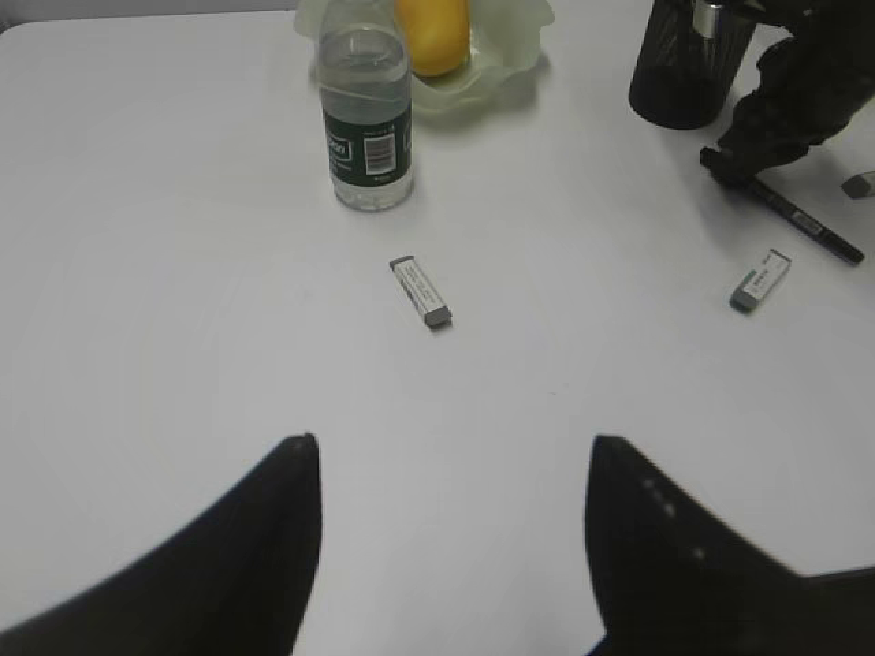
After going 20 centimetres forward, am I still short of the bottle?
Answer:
Yes
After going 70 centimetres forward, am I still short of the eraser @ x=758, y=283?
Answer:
No
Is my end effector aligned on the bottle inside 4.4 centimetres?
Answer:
No
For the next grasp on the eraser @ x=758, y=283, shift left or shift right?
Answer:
right
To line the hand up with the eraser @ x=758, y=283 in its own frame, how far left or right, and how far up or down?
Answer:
20.3 centimetres right / 7.2 centimetres down
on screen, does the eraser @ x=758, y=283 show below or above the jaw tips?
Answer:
Above
